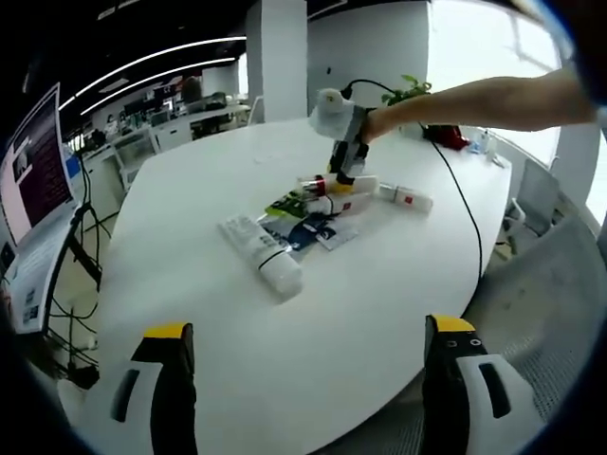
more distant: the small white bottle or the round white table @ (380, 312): The small white bottle.
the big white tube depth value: 10 in.
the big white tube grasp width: 2 in.
